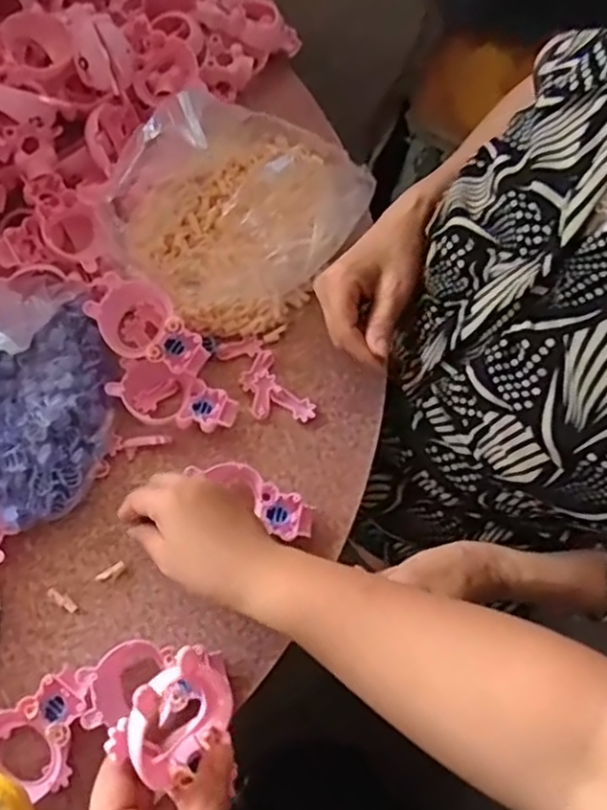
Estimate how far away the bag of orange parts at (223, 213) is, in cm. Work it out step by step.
Edge pixels: (316, 135), (183, 322)
Actual size ≈ 20.0 cm
Size in pixels = sqrt((316 - 183)^2 + (322 - 135)^2) = 229 px
Focal length ≈ 670 px
Depth = focal length * actual size / size in pixels = 670 * 20.0 / 229 = 58.5 cm
